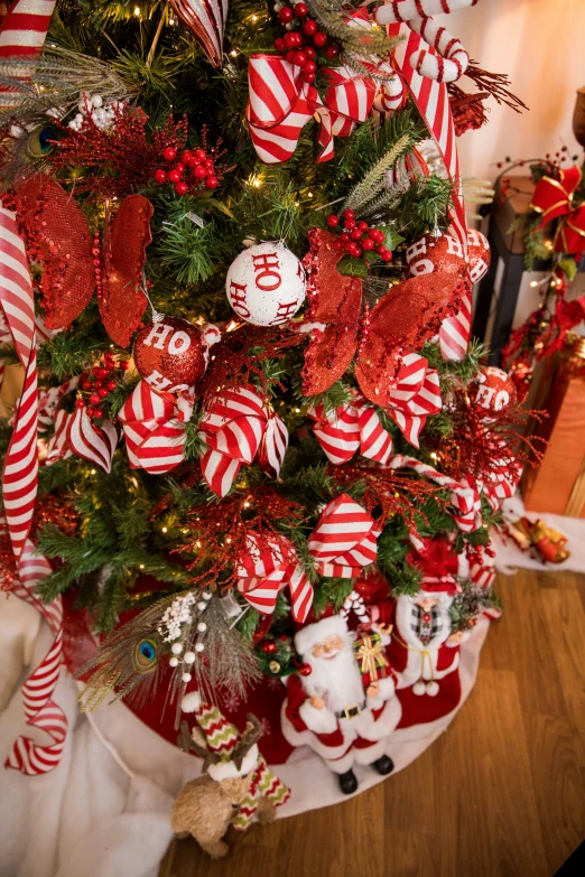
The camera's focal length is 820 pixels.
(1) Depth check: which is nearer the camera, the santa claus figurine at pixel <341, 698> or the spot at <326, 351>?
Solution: spot at <326, 351>
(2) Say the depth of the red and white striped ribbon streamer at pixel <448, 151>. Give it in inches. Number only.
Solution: 37.5
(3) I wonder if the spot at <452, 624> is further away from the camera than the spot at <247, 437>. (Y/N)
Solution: Y
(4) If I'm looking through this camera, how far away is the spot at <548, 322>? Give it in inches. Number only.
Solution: 64.1
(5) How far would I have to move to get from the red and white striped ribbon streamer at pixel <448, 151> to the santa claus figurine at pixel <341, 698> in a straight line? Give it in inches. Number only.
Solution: 33.4
